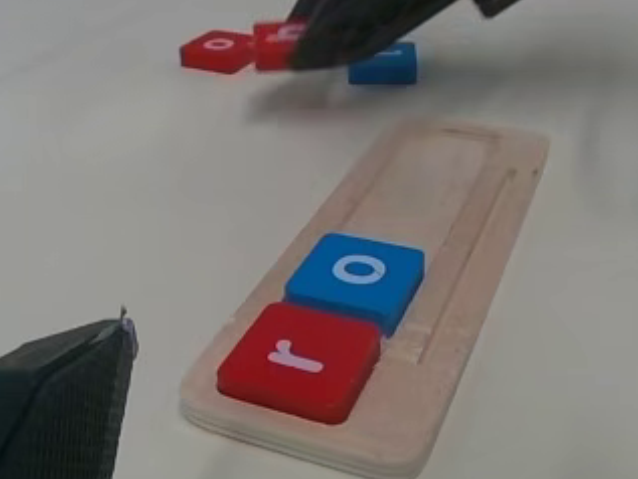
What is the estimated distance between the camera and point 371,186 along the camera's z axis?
1.008 ft

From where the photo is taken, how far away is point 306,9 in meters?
0.34

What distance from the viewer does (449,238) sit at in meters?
0.27

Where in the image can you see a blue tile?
[385, 63]

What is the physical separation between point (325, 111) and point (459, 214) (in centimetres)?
11.2

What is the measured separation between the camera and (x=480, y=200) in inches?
11.57

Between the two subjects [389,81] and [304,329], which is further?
[389,81]

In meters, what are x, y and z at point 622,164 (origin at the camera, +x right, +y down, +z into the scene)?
(0.123, -0.031, 0.321)

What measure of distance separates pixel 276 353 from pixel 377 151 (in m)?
0.14

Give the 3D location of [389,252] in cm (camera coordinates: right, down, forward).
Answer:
(2.3, 0.4, 25.5)

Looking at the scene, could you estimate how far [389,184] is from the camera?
0.31 meters

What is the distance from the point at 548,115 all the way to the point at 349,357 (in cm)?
19.7

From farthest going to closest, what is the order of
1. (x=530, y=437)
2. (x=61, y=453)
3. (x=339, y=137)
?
(x=339, y=137)
(x=530, y=437)
(x=61, y=453)

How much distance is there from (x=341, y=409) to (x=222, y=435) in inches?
1.23

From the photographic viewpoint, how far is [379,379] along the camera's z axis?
8.41 inches

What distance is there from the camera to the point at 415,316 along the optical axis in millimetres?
235

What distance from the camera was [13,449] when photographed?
6.8 centimetres

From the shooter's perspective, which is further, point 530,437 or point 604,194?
point 604,194
